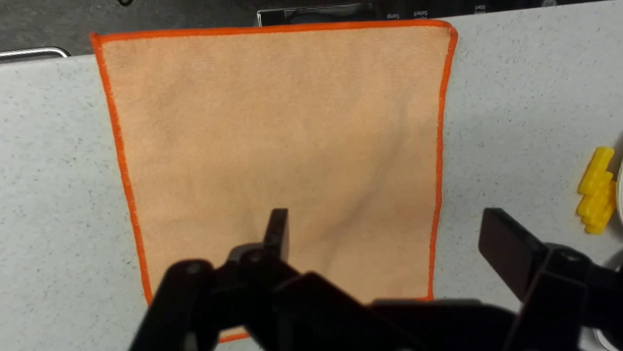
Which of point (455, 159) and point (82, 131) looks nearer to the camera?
point (82, 131)

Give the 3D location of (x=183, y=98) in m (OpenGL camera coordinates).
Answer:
(-0.100, 0.060, -0.276)

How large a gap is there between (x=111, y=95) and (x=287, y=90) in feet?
0.433

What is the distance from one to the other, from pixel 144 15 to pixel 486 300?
3.521 ft

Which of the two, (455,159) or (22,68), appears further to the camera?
(455,159)

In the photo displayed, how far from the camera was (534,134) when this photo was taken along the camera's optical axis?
0.361 m

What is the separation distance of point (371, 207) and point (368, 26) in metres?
0.161

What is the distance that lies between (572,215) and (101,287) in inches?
19.12

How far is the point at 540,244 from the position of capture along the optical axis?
0.417 ft

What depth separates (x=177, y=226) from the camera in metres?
0.304

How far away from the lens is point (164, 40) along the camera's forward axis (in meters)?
0.262

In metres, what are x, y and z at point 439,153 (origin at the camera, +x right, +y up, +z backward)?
(0.121, 0.021, -0.341)

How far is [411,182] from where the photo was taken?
0.342 metres

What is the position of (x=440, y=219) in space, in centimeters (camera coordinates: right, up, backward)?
(13.0, -4.5, -36.4)

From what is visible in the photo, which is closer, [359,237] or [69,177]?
[69,177]

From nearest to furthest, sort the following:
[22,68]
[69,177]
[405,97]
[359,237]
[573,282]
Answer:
[573,282] < [22,68] < [69,177] < [405,97] < [359,237]

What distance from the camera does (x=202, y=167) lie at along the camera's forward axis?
294 millimetres

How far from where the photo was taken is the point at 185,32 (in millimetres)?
266

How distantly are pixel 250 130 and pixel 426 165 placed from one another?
0.553 ft

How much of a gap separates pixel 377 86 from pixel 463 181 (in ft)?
0.444

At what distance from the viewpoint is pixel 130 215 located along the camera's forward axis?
0.292 meters

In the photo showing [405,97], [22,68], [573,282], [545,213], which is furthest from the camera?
[545,213]

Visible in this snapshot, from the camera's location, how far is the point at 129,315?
31.8 cm
